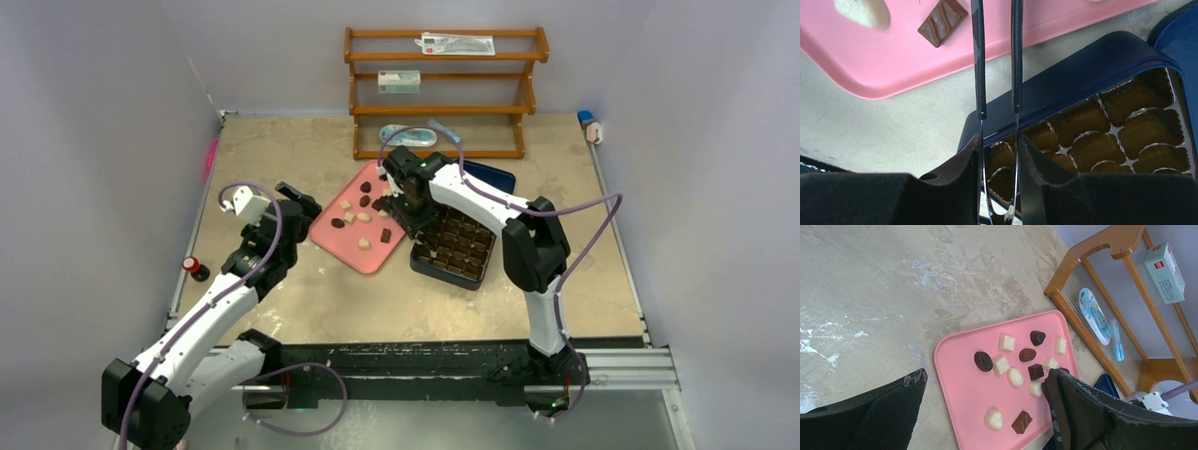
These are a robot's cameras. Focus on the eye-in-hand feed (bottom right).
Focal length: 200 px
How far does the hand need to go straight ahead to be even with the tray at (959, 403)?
2.0 inches ahead.
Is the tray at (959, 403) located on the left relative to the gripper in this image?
Yes.
